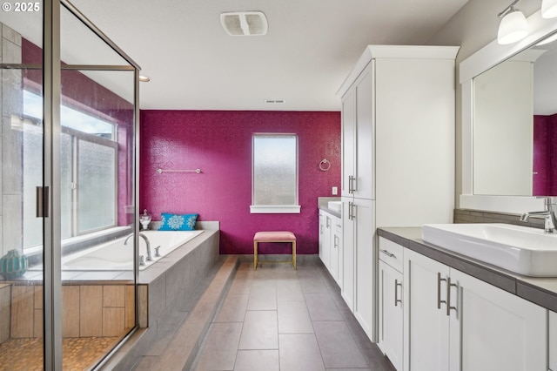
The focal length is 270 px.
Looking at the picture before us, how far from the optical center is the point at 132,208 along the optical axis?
207cm

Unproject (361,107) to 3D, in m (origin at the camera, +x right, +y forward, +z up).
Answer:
(0.65, 2.09, 0.61)

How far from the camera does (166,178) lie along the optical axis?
14.2ft

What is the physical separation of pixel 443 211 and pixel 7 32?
9.39 ft

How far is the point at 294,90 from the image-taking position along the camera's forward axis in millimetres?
3420

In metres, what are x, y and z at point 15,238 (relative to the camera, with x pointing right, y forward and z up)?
(-1.46, 1.49, -0.29)

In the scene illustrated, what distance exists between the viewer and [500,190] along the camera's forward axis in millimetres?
1585

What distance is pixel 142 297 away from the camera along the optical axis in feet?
6.34

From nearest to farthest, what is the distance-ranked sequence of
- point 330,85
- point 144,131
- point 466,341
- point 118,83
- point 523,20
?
point 466,341 < point 523,20 < point 118,83 < point 330,85 < point 144,131

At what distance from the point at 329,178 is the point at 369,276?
255 centimetres

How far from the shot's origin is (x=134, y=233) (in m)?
2.08

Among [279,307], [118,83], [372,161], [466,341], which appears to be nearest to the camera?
[466,341]

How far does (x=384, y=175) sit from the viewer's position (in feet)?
6.13

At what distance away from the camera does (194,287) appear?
292cm

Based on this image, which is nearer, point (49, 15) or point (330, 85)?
point (49, 15)

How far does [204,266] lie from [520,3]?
3.56 metres

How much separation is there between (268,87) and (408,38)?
1.63 m

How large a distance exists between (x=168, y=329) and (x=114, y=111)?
2.01 meters

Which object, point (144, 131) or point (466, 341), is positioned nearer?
point (466, 341)

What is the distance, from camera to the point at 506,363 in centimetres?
88

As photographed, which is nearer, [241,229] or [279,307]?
[279,307]

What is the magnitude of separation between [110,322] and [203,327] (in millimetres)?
653

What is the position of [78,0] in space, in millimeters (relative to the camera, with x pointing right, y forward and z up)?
(-1336, 1792, 1237)
